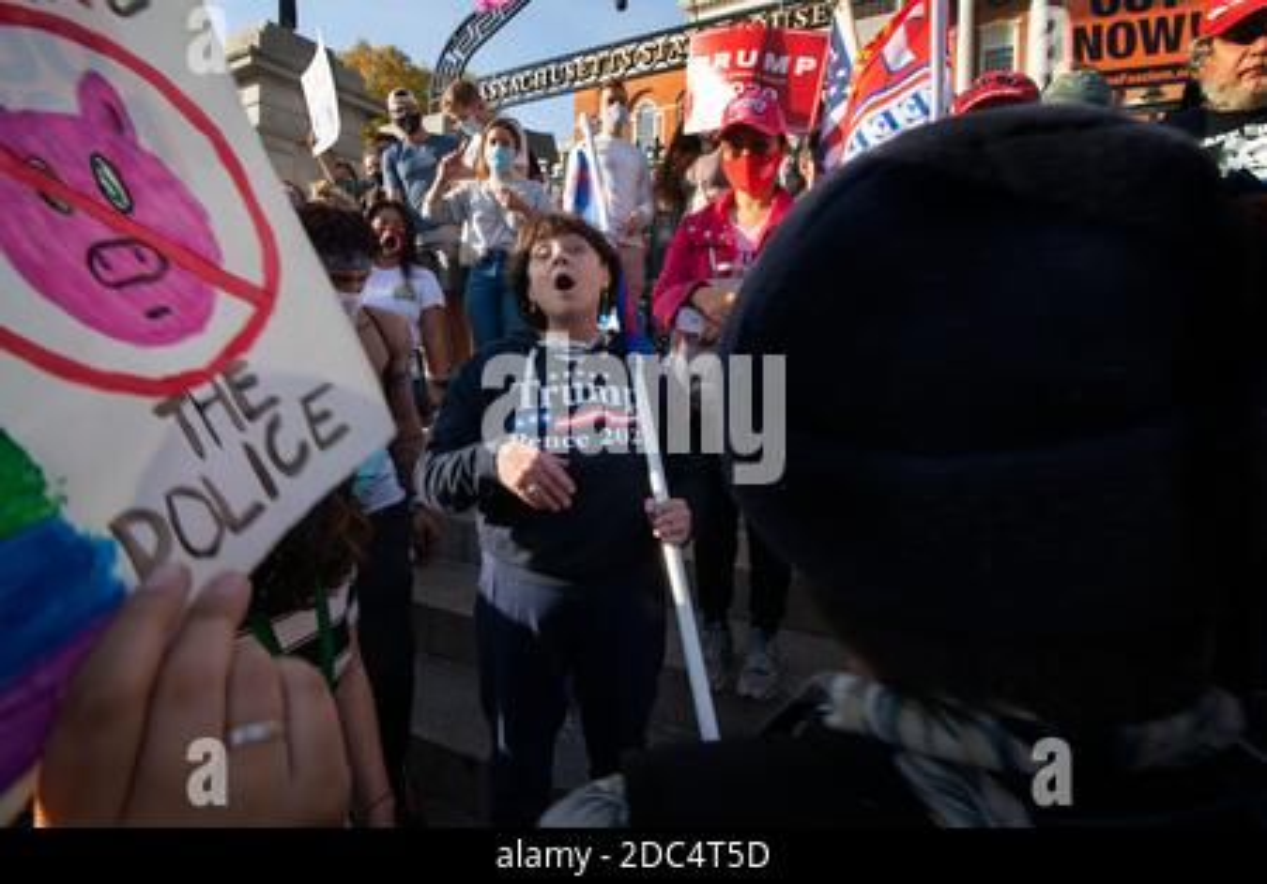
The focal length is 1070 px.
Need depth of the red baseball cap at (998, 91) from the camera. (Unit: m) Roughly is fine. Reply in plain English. Around 2.3 m.
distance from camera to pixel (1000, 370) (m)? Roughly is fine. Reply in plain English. Estimated at 0.7 m.
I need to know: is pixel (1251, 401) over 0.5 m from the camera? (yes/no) Yes
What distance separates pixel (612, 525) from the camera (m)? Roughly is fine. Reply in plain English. Depth: 1.8 m.
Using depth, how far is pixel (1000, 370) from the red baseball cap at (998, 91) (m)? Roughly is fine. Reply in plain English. roughly 1.8 m
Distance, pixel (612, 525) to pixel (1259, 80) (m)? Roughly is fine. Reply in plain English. roughly 1.4 m
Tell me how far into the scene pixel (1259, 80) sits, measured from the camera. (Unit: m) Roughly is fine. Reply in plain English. I'd say 1.9 m.
